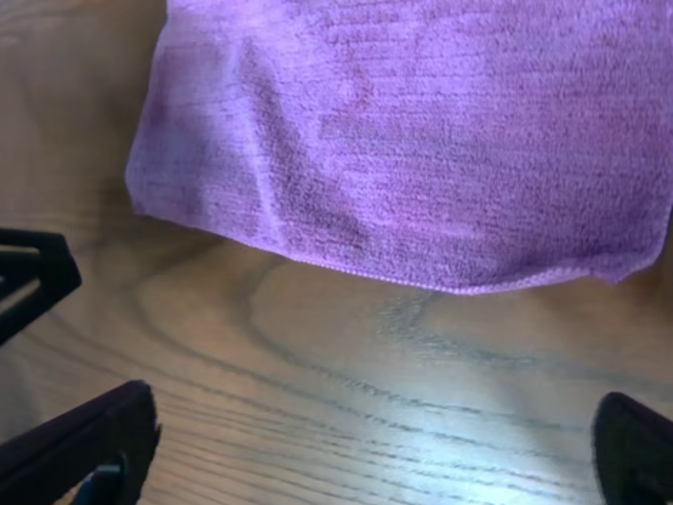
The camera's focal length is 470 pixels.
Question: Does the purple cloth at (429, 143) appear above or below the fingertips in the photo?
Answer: Above.

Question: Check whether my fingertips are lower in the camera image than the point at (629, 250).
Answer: Yes.

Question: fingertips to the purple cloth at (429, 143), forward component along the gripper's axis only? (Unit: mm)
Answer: 126mm.

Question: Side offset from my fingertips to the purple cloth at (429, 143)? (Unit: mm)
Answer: 23mm to the right.

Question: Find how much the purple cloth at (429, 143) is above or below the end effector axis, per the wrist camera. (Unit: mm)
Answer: 33mm up.

